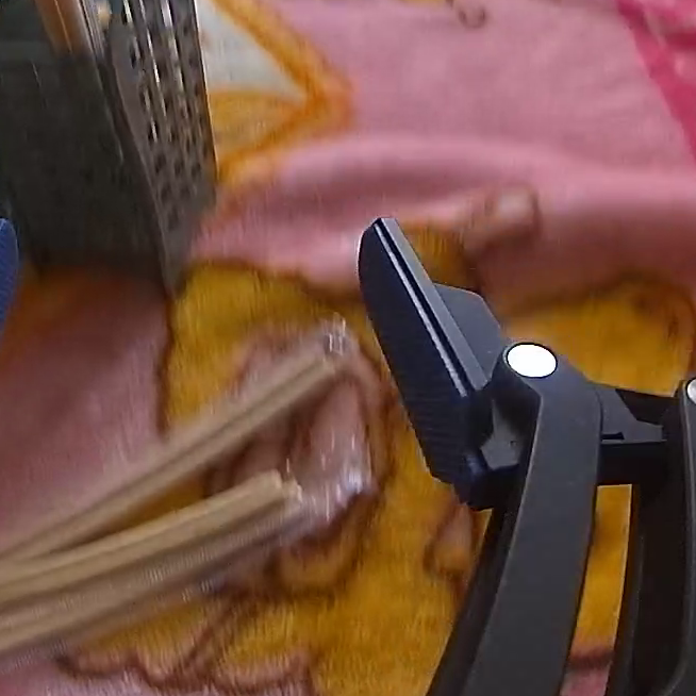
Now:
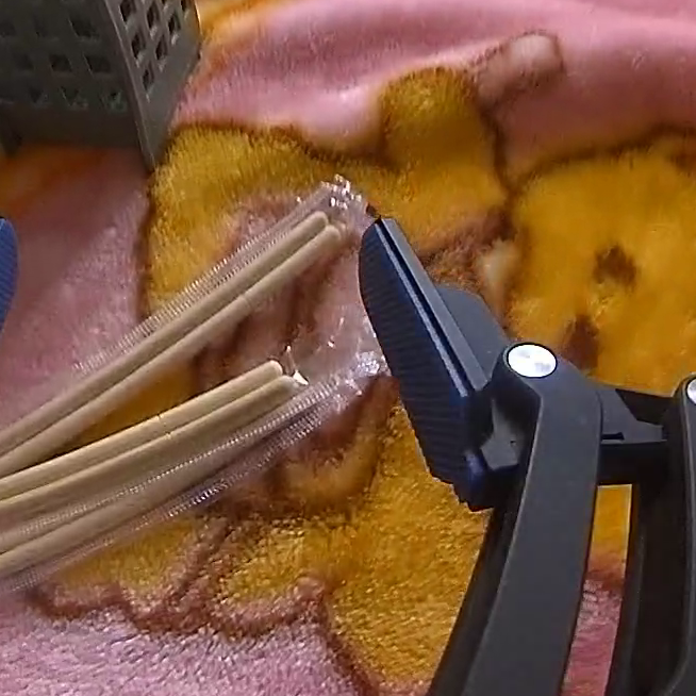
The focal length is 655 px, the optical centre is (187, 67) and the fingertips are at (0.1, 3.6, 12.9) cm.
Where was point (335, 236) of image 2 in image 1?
[330, 373]
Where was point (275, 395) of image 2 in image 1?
[274, 504]
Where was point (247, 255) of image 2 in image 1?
[254, 385]
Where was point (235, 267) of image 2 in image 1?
[244, 395]
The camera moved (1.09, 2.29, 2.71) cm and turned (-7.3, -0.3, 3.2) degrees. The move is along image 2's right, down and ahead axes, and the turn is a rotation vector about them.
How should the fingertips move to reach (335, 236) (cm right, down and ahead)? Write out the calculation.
Match in image 1: (330, 373)
Lens distortion: too large to triangulate
Estimated depth ≈ 17.1 cm
Right of the camera ≈ 4.0 cm
Down from the camera ≈ 4.6 cm
Offset = (right, down, depth) - fingertips = (4.0, 4.6, 17.1) - (0.1, 3.6, 12.9) = (3.9, 1.0, 4.2) cm
Between the fingers? no
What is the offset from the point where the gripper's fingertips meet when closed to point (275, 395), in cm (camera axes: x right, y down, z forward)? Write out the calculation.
Match in image 1: (274, 504)
Lens distortion: too large to triangulate
Estimated depth ≈ 13.9 cm
Right of the camera ≈ 2.1 cm
Down from the camera ≈ 7.7 cm
Offset = (right, down, depth) - fingertips = (2.1, 7.7, 13.9) - (0.1, 3.6, 12.9) = (2.0, 4.1, 1.0) cm
Between the fingers? no
